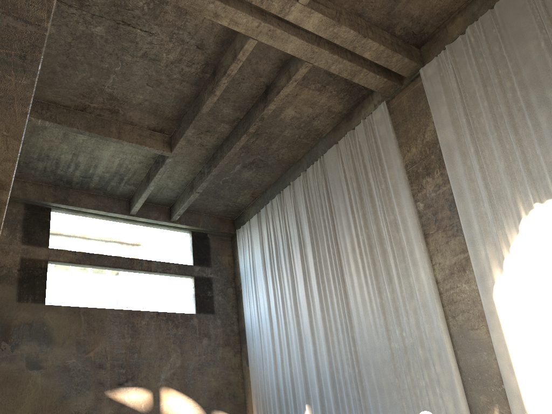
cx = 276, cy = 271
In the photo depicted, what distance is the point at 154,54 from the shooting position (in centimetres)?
1040

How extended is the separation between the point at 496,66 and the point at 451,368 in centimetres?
595

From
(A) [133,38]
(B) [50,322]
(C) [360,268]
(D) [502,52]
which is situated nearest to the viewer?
(D) [502,52]

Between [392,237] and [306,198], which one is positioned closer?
[392,237]

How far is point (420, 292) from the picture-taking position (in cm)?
1010

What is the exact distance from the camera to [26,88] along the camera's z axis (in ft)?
12.2

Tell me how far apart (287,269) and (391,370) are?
5.01 m

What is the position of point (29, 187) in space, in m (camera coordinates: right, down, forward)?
(-7.39, -2.52, 14.23)

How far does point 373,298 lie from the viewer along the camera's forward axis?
11269 millimetres

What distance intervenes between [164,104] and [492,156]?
774 centimetres

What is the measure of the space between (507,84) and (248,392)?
455 inches

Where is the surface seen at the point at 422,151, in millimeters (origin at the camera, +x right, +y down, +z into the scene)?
(3308, -2709, 10709)

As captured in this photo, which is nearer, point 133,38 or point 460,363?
point 460,363

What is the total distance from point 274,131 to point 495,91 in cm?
606

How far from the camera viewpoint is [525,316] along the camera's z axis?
818 cm

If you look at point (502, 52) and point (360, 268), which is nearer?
point (502, 52)

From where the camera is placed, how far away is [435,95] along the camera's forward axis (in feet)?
33.9

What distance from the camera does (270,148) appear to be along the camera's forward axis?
555 inches

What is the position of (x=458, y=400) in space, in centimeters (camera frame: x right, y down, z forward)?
(350, 248, 908)

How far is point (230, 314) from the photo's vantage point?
1688 centimetres

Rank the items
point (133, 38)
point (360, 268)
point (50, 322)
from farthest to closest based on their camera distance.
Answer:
1. point (50, 322)
2. point (360, 268)
3. point (133, 38)

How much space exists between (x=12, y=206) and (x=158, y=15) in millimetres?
7809

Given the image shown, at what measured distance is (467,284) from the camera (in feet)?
30.8
